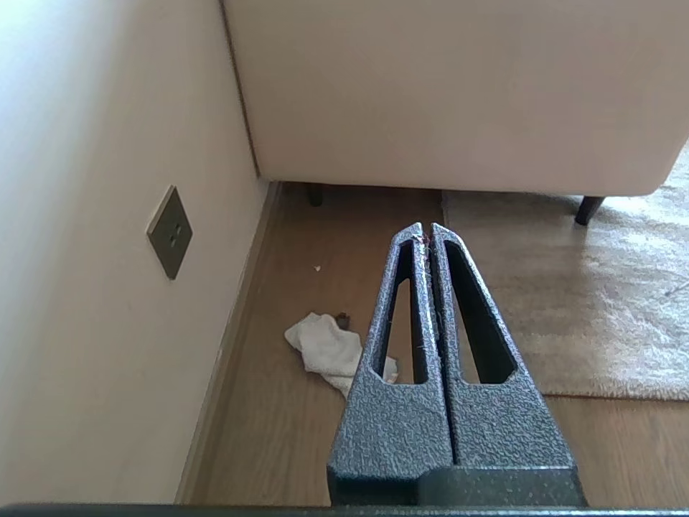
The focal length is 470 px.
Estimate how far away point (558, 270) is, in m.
1.024
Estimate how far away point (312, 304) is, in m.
0.950
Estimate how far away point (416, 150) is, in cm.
90.4
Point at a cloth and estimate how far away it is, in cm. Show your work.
Position in the image: (329, 347)
Edge pixels: (311, 371), (339, 329)
Size in the image = sqrt((339 - 311)**2 + (371 - 329)**2) = 50 px
Real size ~ 9.3 cm
Distance = focal length * real size / size in the image = 470 * 9.3 / 50 = 87.4 cm
